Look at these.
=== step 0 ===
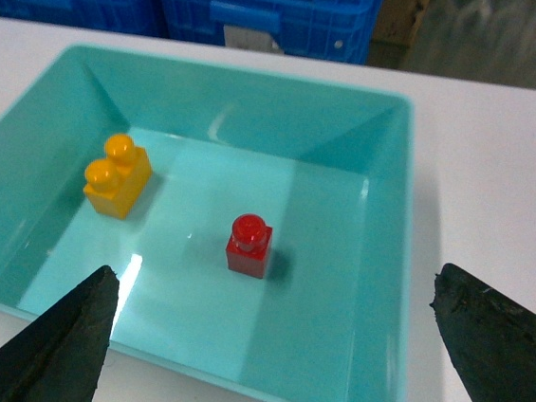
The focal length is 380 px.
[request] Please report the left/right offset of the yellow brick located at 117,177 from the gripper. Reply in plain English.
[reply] 0.116 meters left, approximately.
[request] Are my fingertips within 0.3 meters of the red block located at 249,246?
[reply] yes
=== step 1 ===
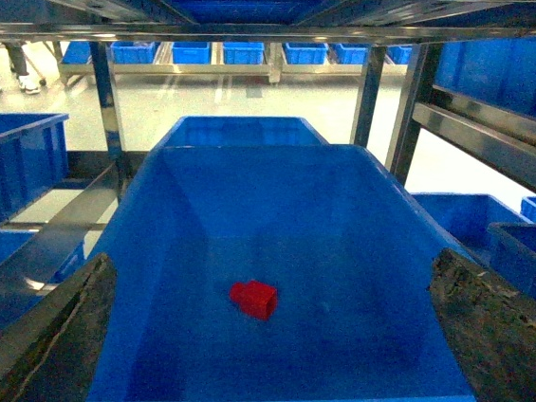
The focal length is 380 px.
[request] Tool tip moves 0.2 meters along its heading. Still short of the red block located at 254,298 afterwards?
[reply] yes
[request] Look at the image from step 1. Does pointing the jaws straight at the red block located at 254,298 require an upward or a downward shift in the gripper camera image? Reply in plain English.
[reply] Should be down.
